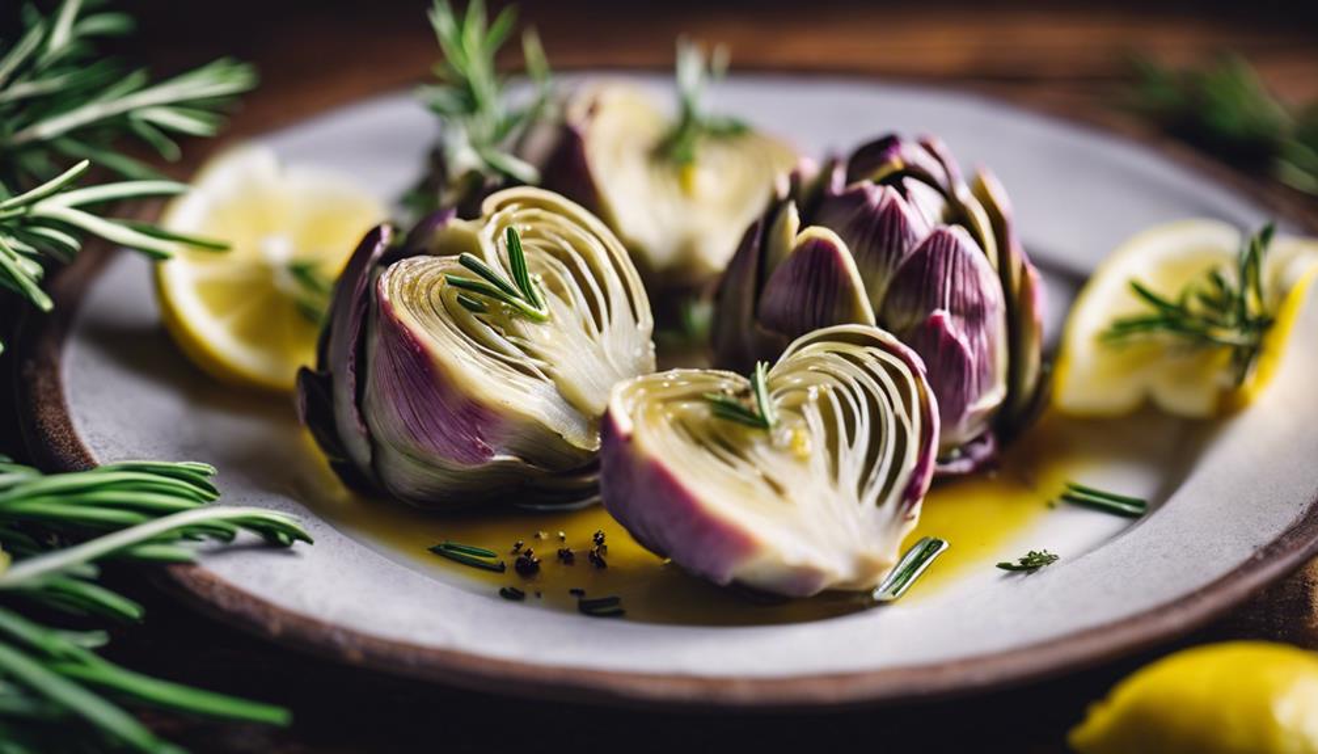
- Order the halved artichoke @ column 478, row 353 and the yellow lemon half @ column 258, row 262 by distance to the camera: which is closest? Answer in a sentence.
- Between the halved artichoke @ column 478, row 353 and the yellow lemon half @ column 258, row 262, the one closer to the camera is the halved artichoke.
- How far is the halved artichoke @ column 478, row 353 located from the rosemary sprig @ column 1209, row 310? Answer in a sentence.
- From the halved artichoke @ column 478, row 353 to the rosemary sprig @ column 1209, row 310 it is 19.2 centimetres.
- Would the yellow lemon half @ column 258, row 262 go between two walls 14 centimetres apart?
- yep
- how wide the rosemary sprig @ column 1209, row 310 is? Answer in a sentence.
- To grasp the rosemary sprig @ column 1209, row 310, the gripper must open about 2.8 centimetres.
- Does the halved artichoke @ column 478, row 353 fit in 4 centimetres of space side to side?
- nope
